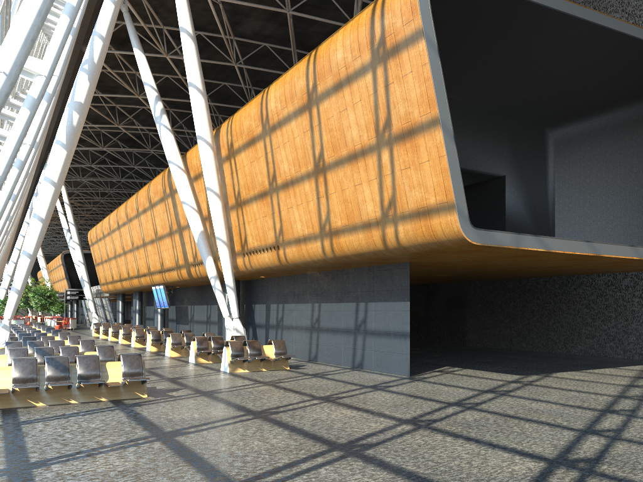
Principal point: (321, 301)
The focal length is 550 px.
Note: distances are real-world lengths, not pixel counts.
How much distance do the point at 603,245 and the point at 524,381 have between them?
371cm

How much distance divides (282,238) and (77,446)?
10.5 metres

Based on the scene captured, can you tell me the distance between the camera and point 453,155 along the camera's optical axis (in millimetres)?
10537

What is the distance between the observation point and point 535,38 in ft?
44.3

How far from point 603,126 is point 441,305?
1175 cm

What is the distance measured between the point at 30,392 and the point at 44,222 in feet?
26.7

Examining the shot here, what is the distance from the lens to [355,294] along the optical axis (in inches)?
662

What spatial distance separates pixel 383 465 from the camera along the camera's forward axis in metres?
6.28

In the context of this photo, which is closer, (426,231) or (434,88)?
(434,88)

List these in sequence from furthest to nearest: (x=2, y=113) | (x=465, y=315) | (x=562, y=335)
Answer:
(x=465, y=315)
(x=562, y=335)
(x=2, y=113)

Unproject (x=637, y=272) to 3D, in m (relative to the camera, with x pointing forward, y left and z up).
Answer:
(20.02, -11.41, 1.03)

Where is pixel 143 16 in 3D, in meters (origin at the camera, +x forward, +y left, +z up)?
(28.99, 9.32, 14.90)

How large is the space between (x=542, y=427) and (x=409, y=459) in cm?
290

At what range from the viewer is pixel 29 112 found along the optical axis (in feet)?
18.0

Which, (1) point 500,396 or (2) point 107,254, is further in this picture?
(2) point 107,254

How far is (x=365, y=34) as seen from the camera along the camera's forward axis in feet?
37.8

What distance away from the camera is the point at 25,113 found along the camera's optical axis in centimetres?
548

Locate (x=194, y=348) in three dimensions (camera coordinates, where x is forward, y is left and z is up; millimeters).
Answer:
(18165, 4172, -1561)

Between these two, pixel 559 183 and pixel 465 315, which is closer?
pixel 559 183

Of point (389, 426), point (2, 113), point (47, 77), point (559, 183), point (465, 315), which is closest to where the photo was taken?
point (47, 77)

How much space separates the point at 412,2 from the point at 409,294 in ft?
22.8

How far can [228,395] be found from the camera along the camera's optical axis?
1143cm

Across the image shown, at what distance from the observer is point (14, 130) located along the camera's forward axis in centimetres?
543
